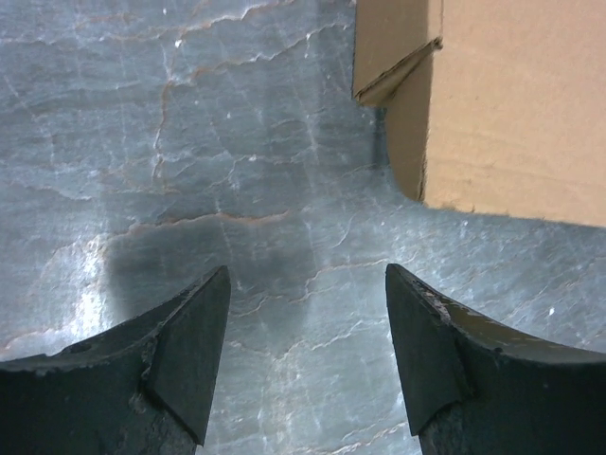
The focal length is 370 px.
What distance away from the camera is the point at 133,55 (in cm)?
15.4

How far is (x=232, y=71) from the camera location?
170mm

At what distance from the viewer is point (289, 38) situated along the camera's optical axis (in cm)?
18.0

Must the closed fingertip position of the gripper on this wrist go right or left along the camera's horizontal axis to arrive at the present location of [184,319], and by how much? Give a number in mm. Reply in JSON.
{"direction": "left", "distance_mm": 30}

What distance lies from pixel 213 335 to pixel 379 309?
0.10 metres

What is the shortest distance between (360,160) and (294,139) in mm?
37

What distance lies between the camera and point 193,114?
0.535 feet

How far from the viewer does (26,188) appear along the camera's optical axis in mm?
140

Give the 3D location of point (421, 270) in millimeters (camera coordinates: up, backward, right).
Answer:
(-24, -207, 63)

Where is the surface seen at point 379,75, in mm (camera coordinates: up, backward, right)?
(68, -166, 32)

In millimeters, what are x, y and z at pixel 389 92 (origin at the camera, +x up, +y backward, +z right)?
(64, -175, 38)

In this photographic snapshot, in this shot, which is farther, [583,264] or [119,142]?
[583,264]

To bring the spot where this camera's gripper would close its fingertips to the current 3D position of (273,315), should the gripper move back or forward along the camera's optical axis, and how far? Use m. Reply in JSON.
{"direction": "forward", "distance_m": 0.025}

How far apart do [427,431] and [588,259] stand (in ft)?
0.78

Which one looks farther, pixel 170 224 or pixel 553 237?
pixel 553 237

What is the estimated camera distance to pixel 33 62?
0.14 meters

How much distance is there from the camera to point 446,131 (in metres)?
0.14

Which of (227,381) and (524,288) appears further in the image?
(524,288)

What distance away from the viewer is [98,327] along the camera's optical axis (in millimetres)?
147

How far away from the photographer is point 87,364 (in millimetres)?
61

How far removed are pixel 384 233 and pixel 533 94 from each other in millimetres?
92

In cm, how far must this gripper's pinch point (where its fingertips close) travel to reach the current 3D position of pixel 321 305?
4.1

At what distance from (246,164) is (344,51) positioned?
0.264 ft

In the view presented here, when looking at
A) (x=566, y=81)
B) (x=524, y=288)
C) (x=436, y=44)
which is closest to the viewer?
(x=436, y=44)

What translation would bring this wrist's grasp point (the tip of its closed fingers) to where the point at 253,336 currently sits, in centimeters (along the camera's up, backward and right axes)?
(-3.2, -2.1, -2.3)

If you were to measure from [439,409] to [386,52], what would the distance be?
0.460ft

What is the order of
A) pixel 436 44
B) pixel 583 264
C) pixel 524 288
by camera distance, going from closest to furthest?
pixel 436 44 → pixel 524 288 → pixel 583 264
